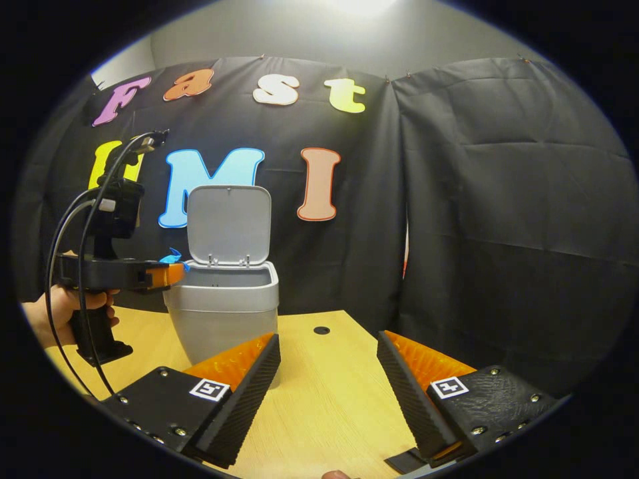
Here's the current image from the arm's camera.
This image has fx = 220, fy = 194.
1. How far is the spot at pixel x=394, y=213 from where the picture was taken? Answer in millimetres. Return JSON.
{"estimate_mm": 787}
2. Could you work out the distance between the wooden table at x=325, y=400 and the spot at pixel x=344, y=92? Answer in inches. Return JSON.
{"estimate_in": 47.3}
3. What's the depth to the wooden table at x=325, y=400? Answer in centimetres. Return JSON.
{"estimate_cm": 30.1}
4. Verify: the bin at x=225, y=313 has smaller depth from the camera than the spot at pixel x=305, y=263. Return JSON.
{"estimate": true}
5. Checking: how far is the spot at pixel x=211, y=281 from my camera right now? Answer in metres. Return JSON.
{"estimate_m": 0.451}
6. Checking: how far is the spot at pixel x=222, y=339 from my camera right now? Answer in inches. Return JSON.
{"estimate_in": 11.6}
